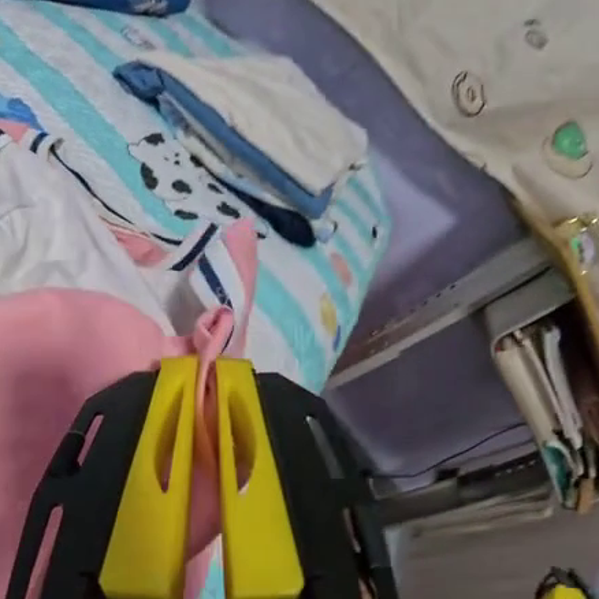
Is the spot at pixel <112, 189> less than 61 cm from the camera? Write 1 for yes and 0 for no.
1

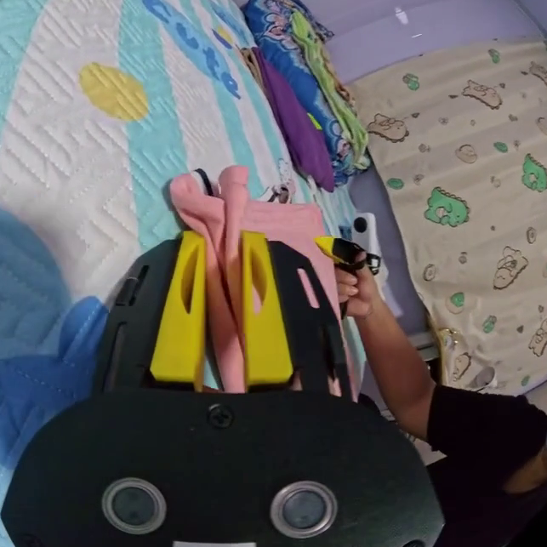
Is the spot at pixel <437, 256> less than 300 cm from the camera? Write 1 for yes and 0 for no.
1

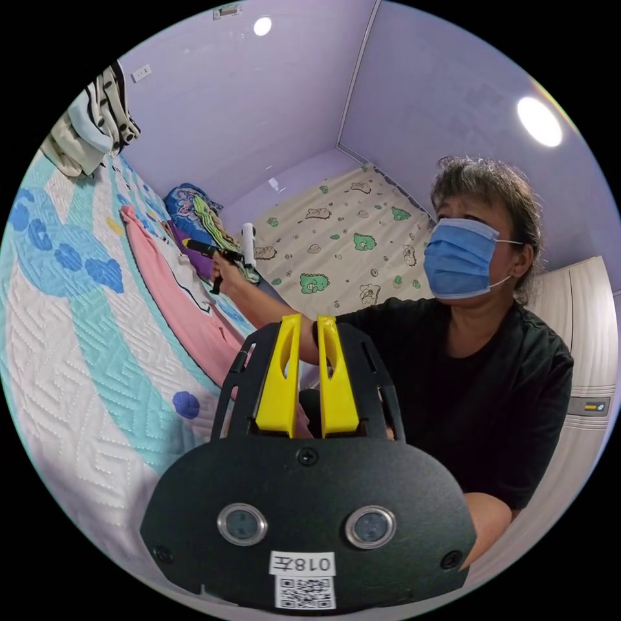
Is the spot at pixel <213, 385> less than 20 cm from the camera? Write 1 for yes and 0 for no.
0

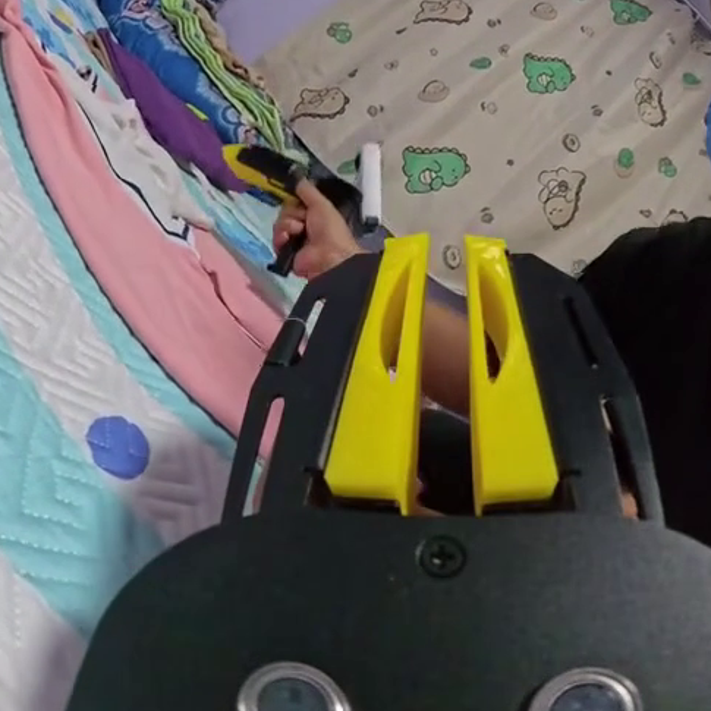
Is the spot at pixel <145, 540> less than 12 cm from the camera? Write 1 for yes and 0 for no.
0

